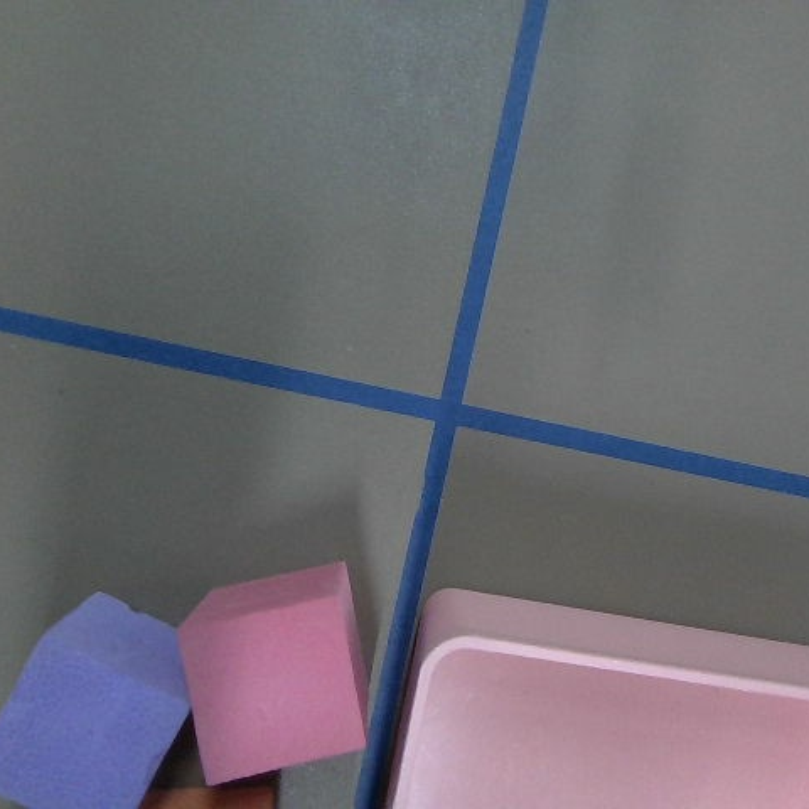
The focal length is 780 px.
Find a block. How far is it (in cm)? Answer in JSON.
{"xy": [91, 717], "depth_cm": 28.2}
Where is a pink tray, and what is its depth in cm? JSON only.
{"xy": [548, 707], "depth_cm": 36.0}
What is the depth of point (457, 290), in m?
0.35
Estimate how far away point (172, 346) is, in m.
0.34
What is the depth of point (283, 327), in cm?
34.4
